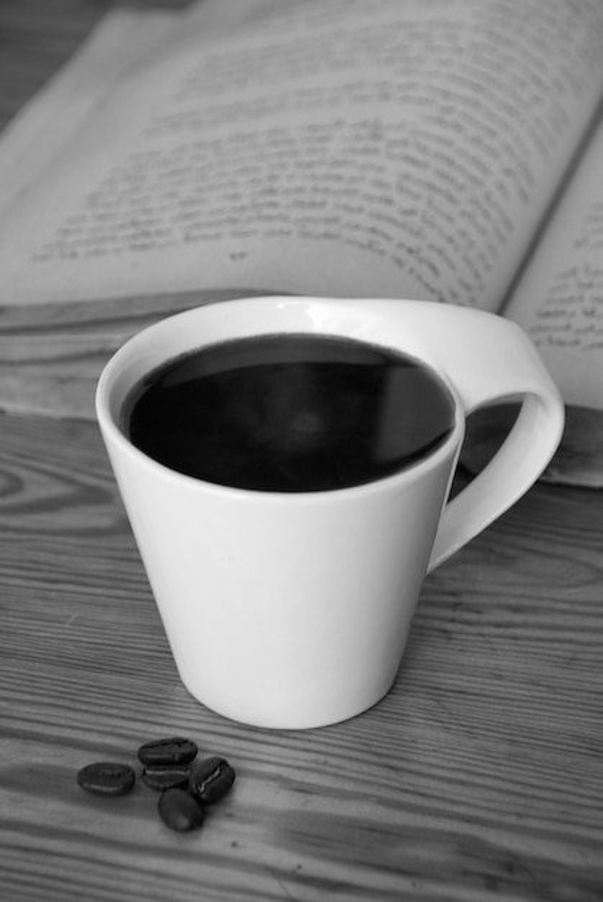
Q1. What's the depth to the mug rim? Measure in centimetres.
A1. 39.5 cm.

Q2. Quick one: depth of the spot at column 105, row 726? Measure in centimetres.
A2. 39.1 cm.

Q3. Distance of the mug handle at pixel column 477, row 385 relative to the white ceramic mug at pixel column 330, row 548? Measure in centimetres.
A3. 5.2 cm.

